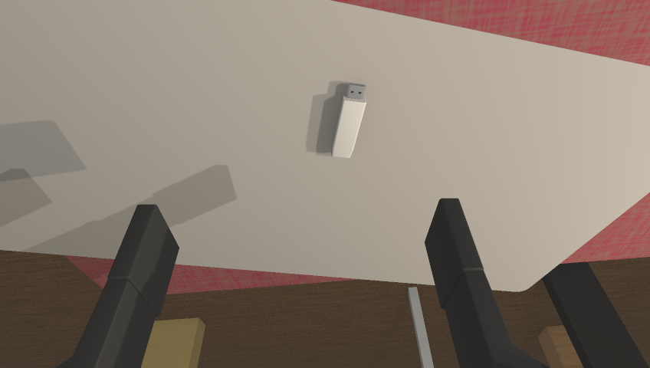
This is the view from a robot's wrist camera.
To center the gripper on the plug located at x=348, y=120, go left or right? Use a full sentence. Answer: Horizontally, the plug located at x=348, y=120 is offset from the gripper to the right.
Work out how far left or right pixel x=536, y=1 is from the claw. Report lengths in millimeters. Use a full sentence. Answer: The side-to-side move that centers the gripper on pixel x=536, y=1 is 97 mm right.
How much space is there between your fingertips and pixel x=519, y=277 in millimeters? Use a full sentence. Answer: The separation between the fingertips and pixel x=519, y=277 measures 264 mm.
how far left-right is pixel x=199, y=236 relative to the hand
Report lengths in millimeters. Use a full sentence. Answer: The lateral shift required before the jaws line up with pixel x=199, y=236 is 79 mm left.
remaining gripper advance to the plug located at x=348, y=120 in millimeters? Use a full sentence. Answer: Looking down the gripper's axis, the fingertips are behind the plug located at x=348, y=120 by 67 mm.
